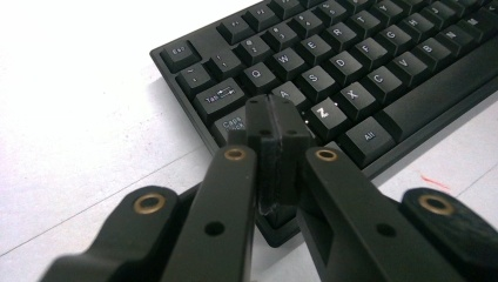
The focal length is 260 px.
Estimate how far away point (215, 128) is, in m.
0.121
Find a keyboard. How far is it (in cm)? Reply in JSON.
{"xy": [381, 66], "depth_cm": 13.4}
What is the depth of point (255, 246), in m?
0.113
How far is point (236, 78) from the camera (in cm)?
13.8
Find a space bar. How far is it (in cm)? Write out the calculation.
Pixel: (417, 108)
Edge pixels: (435, 75), (454, 104)
Size in the image = √((454 - 435)² + (104 - 75)²) = 35 px
Physical size ≈ 1.7 cm
Depth = focal length · physical size / size in the image = 260 · 1.7 / 35 = 12.6 cm
